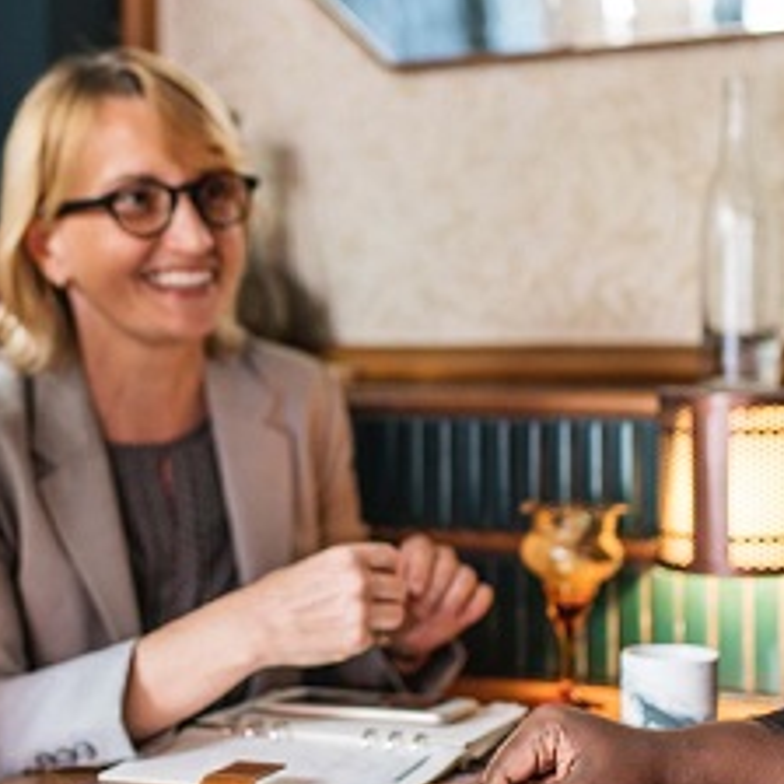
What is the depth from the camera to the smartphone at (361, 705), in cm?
210.5
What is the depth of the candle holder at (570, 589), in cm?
248.6
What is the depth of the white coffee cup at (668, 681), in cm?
191.8
